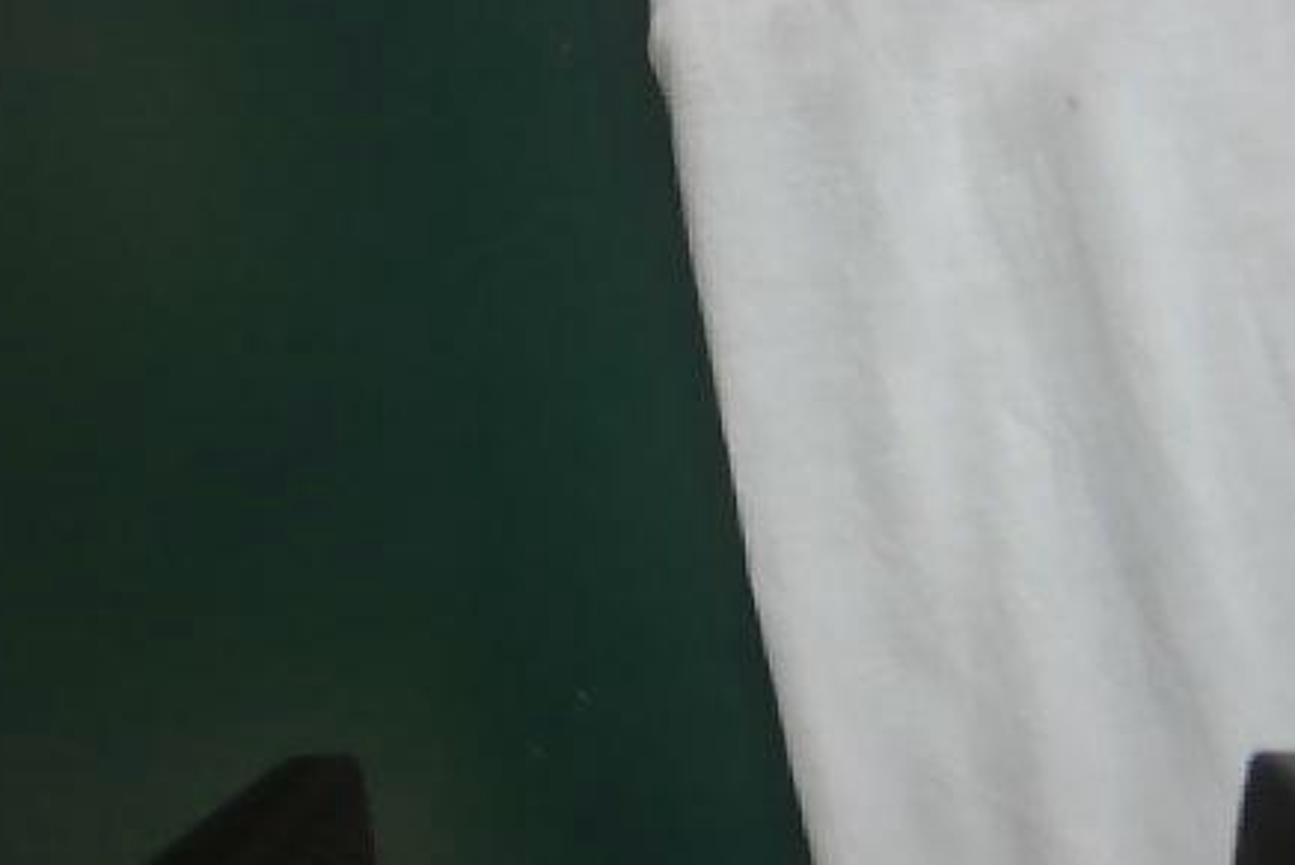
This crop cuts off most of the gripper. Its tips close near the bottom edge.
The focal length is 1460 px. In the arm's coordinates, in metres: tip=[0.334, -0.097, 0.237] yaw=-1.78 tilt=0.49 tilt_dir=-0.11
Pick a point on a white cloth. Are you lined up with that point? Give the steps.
White cloth: pixel (1231, 230)
Spot straight below the gripper: (853, 743)
Gap right in the image ≈ 0.076 m
Gap up in the image ≈ 0.096 m
Image right, in the arm's axes = (cos(yaw), sin(yaw)) = (cos(-1.78), sin(-1.78)) = (-0.208, -0.978)
Image up, in the arm's axes = (-sin(yaw), cos(yaw)) = (0.978, -0.208)
Move = gap right × image right + gap up × image up = 0.076 × (-0.208, -0.978) + 0.096 × (0.978, -0.208) = (0.078, -0.094) m
Goal = tip + move = (0.334, -0.097) + (0.078, -0.094) = (0.412, -0.191) m
Distance to move = √(0.078² + (-0.094)²) = 0.122 m
Lined up (within 0.02 m)? 0.122 ≥ 0.02, so no
